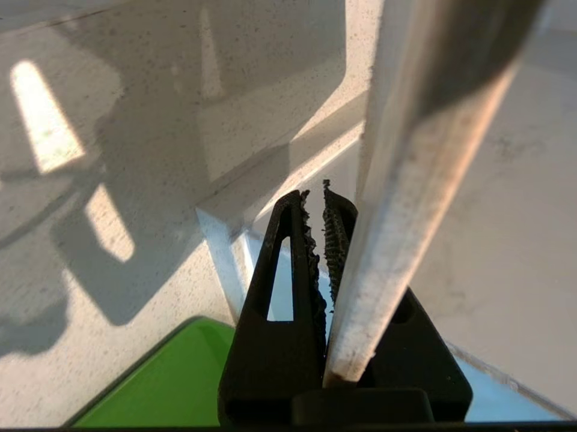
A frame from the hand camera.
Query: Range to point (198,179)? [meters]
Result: ~0.343 meters
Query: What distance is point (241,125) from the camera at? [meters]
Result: ~0.358 meters
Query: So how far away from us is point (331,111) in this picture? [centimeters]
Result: ~45.3 centimeters
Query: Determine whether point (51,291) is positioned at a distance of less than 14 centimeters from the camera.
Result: no
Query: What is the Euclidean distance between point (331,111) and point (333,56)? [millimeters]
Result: ~61 millimeters
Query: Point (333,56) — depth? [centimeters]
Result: ~41.9 centimeters
